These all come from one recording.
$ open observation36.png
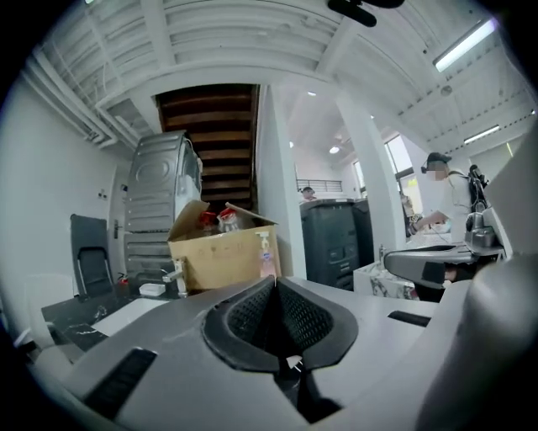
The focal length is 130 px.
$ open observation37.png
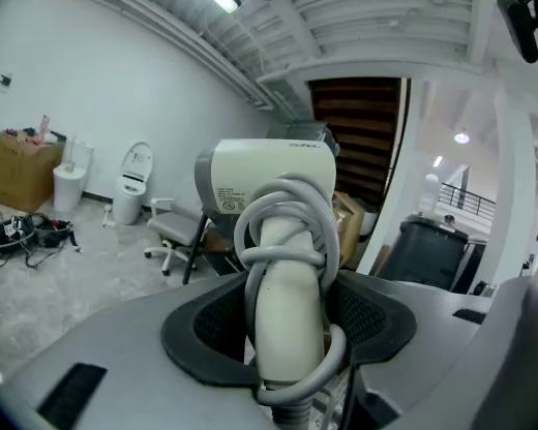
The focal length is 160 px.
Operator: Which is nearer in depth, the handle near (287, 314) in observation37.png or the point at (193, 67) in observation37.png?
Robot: the handle near (287, 314) in observation37.png
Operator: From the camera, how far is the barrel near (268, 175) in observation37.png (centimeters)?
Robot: 10.5 centimetres
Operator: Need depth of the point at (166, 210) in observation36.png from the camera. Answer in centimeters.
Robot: 73.0 centimetres
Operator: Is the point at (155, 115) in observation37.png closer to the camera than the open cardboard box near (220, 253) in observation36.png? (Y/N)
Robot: N
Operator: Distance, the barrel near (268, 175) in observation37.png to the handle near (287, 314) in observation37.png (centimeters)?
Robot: 8.4 centimetres
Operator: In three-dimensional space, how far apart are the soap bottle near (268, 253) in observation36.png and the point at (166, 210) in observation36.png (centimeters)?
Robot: 77.1 centimetres
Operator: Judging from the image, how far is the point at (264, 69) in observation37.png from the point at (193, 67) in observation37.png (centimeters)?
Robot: 108.2 centimetres
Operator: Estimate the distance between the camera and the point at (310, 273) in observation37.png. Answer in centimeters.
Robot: 8.5 centimetres
